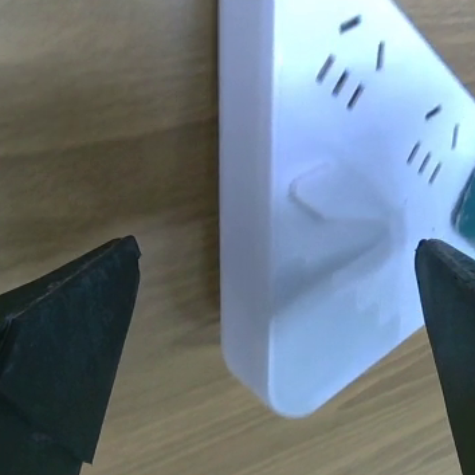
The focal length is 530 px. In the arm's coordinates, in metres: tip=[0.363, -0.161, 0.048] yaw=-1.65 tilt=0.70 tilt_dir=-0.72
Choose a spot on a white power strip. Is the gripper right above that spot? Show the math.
White power strip: at (354, 140)
Going straight down, the gripper lands at: (277, 248)
Error right in the image ≈ 0.023 m
Error up in the image ≈ 0.030 m
Image right, in the arm's axes = (cos(yaw), sin(yaw)) = (cos(-1.65), sin(-1.65)) = (-0.079, -0.997)
Image up, in the arm's axes = (-sin(yaw), cos(yaw)) = (0.997, -0.079)
Move = error right × image right + error up × image up = 0.023 × (-0.079, -0.997) + 0.030 × (0.997, -0.079) = (0.028, -0.025) m
Target = tip + move = (0.363, -0.161) + (0.028, -0.025) = (0.391, -0.186) m
Distance to move = √(0.028² + (-0.025)²) = 0.038 m
Lined up (within 0.02 m)? 0.038 ≥ 0.02, so no
